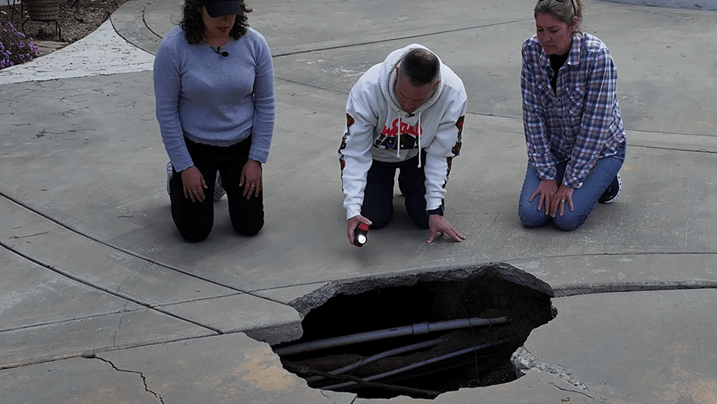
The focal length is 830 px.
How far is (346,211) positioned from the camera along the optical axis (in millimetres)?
4013

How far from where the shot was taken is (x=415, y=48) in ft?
11.5

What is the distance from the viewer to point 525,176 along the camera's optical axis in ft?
14.4

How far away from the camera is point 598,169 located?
4.12 meters

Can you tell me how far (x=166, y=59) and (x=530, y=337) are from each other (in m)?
2.02

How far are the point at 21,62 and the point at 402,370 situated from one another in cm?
577

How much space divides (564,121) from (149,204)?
2.23 meters

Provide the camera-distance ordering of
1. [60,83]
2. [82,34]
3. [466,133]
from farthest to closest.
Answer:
[82,34]
[60,83]
[466,133]

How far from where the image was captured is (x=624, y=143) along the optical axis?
4.24 metres

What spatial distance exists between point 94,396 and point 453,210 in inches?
83.7

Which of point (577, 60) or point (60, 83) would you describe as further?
point (60, 83)

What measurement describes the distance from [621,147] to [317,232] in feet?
5.34

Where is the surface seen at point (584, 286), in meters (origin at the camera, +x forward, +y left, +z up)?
(3.54, -0.97, -0.37)

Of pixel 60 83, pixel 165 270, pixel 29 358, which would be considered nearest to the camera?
pixel 29 358

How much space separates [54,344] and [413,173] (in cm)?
183

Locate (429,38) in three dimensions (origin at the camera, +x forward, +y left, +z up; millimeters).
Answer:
(8396, -729, 1669)

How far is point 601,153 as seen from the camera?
13.7ft

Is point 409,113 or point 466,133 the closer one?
point 409,113

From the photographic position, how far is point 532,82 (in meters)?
4.11

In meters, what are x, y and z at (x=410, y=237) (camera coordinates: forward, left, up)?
(4.09, -0.26, -0.18)

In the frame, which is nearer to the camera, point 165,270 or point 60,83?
point 165,270

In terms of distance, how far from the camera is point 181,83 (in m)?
3.84

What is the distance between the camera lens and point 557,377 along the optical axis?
9.62 ft
